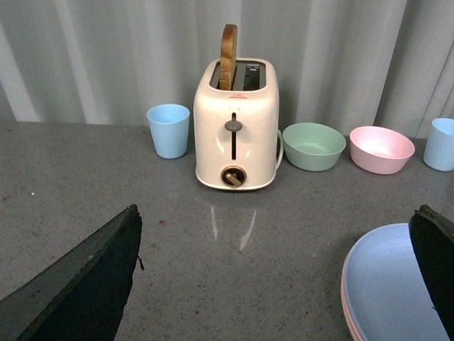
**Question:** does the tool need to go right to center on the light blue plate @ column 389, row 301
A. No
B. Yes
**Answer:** B.

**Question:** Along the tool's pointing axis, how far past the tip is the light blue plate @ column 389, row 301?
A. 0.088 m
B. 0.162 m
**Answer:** B.

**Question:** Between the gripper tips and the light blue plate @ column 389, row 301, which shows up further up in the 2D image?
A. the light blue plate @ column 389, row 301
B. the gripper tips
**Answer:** B.

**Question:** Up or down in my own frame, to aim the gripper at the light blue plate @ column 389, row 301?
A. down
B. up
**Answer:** A.

